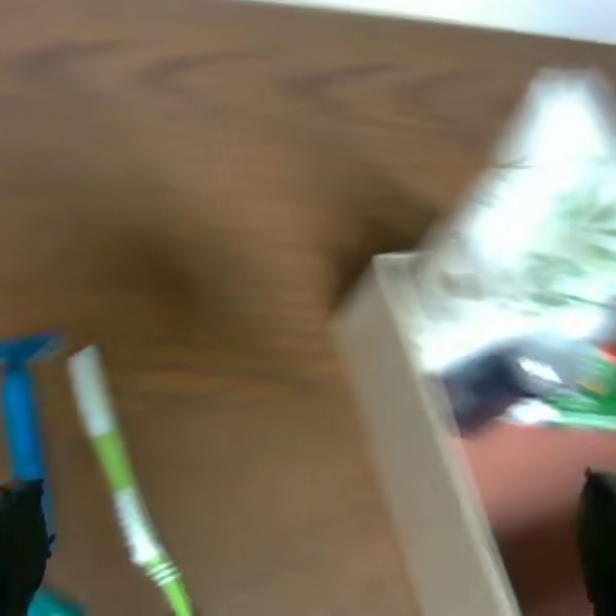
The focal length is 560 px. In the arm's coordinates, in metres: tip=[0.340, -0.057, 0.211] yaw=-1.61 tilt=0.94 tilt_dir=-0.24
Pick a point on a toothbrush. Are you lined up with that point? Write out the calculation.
Toothbrush: at (120, 503)
Going straight down, the gripper lands at: (182, 557)
Offset right in the picture ≈ -0.035 m
Offset up in the picture ≈ 0.025 m
Picture right, in the arm's axes = (cos(yaw), sin(yaw)) = (cos(-1.61), sin(-1.61)) = (-0.039, -0.999)
Picture up, in the arm's axes = (-sin(yaw), cos(yaw)) = (0.999, -0.039)
Move = offset right × picture right + offset up × picture up = -0.035 × (-0.039, -0.999) + 0.025 × (0.999, -0.039) = (0.026, 0.034) m
Target = tip + move = (0.340, -0.057) + (0.026, 0.034) = (0.366, -0.023) m
Distance to move = √(0.026² + 0.034²) = 0.043 m
Lined up (within 0.02 m)? 0.043 ≥ 0.02, so no
